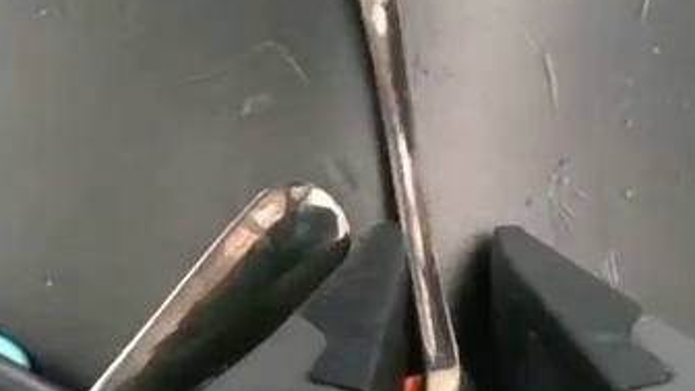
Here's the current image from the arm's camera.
What's the depth of the thin silver utensil at (373,38) in this frame (millimetres)? Answer in JSON.
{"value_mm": 104}
What's the depth of pixel (112,133) in this frame (millimetres)? Answer in JSON.
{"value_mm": 109}
What's the depth of pixel (420,255) in this frame (millimetres)? Answer in JSON.
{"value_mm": 98}
What's the depth of pixel (127,377) in this frame (millimetres)? Answer in JSON.
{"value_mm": 92}
